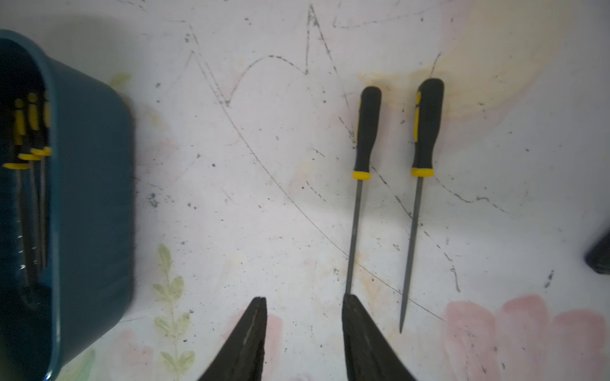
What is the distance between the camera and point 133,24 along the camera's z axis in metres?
0.20

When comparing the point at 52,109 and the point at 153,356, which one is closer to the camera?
the point at 52,109

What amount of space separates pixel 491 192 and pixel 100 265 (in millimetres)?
306

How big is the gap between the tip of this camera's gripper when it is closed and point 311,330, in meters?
0.11

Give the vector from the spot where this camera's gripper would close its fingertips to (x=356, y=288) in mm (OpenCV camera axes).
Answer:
(44, 27, 79)

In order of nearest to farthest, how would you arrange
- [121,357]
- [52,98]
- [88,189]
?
[52,98] < [88,189] < [121,357]

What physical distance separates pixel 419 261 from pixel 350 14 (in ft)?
0.61

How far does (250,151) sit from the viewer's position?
7.29 inches

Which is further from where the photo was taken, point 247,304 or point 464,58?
point 247,304

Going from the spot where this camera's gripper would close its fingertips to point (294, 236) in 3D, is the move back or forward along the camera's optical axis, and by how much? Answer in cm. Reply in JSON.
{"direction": "forward", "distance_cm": 8.7}

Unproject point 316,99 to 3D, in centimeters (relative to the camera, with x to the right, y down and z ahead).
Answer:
(1.2, -6.6, 17.4)

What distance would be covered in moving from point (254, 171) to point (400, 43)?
14.7 centimetres

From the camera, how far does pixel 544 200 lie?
14.9 cm

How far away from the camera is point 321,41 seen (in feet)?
0.56

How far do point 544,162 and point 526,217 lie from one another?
37 mm

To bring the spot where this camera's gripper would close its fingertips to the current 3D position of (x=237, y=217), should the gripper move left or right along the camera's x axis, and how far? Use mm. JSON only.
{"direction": "left", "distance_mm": 58}

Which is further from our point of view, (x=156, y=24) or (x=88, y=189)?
(x=156, y=24)

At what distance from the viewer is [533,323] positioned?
0.15 metres

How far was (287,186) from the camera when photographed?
0.594 feet

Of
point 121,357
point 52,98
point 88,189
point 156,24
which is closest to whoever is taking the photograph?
point 52,98

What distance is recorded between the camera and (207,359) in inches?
7.96

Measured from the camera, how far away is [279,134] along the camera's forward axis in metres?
0.18

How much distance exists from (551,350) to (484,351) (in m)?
0.04

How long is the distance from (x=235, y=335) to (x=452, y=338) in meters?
0.18

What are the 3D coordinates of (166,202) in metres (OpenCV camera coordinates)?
(-0.128, 0.013, 0.202)

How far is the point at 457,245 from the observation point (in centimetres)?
16.0

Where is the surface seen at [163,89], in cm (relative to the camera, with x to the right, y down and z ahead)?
(-12.8, -8.4, 19.7)
